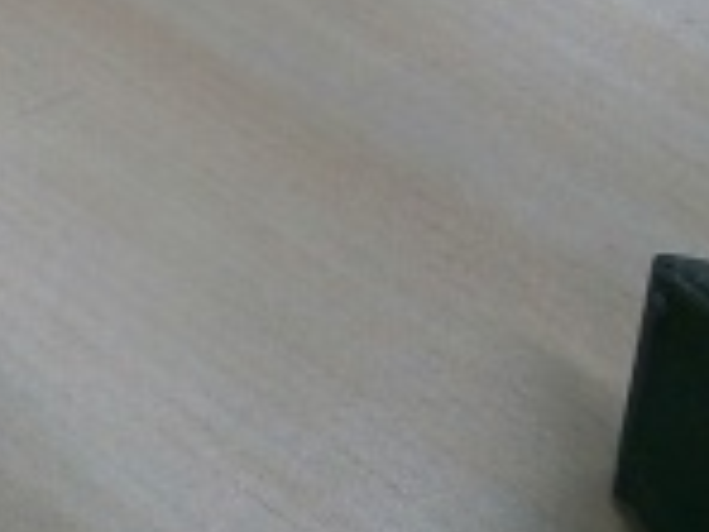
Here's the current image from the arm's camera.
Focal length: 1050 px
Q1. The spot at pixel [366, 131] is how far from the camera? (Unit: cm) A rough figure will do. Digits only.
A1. 13

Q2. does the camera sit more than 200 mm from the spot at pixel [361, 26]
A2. No

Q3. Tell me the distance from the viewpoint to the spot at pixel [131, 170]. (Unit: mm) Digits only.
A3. 123

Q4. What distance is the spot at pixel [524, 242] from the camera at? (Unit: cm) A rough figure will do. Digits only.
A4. 13

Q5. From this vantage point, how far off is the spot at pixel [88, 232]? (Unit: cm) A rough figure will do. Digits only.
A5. 12

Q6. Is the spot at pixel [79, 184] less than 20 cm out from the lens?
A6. Yes

